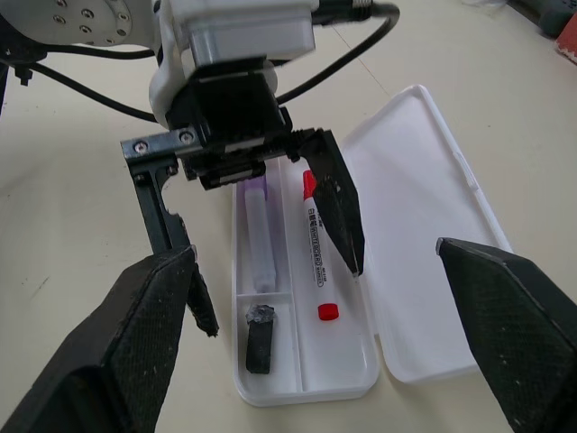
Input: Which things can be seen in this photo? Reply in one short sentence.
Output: A robot arm with a black gripper, a white case, a marker with red ends, a pale purple-capped item and a small black piece are in view.
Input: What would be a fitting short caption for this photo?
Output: Robot gripper over a white pencil case
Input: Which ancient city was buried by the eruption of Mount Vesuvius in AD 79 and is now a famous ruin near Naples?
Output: Pompeii
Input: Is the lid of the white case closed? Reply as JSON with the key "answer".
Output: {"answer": "no"}
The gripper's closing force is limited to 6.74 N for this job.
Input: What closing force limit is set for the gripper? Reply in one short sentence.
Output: The gripper's closing force is limited to 6.74 N.
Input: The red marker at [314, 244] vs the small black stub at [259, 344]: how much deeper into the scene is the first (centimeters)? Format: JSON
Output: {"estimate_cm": 5.1}
